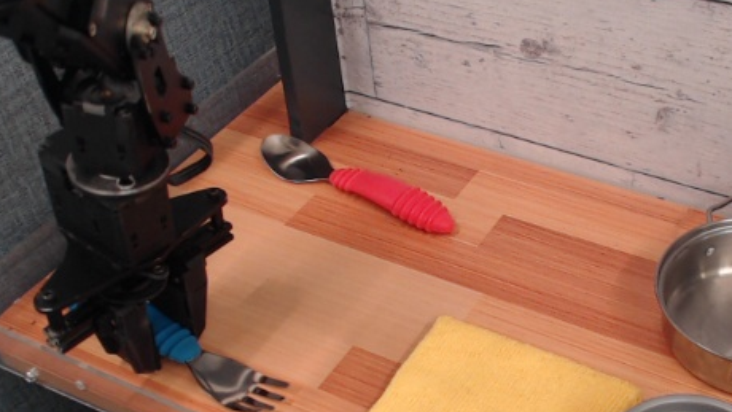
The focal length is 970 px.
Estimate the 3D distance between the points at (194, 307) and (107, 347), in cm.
4.5
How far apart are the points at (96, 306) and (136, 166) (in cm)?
7.4
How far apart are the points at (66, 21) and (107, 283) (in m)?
0.13
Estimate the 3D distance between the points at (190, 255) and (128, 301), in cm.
3.8
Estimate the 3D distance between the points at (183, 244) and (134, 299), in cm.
3.7
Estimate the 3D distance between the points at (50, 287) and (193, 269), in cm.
6.6
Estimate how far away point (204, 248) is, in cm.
45.7
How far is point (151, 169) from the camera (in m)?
0.40
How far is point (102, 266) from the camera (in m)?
0.42
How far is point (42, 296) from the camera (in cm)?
40.4
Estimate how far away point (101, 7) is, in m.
0.33
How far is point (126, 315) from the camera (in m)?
0.43
